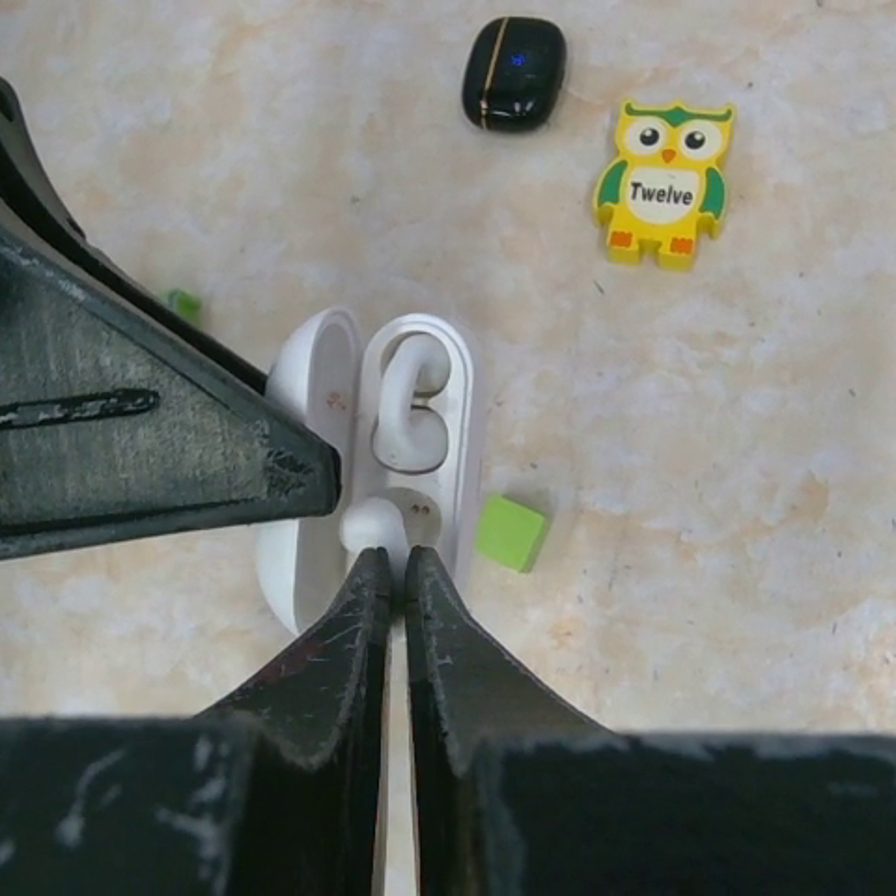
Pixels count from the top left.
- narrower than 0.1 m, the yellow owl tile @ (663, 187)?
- Yes
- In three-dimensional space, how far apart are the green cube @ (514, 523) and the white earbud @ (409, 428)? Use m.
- 0.180 m
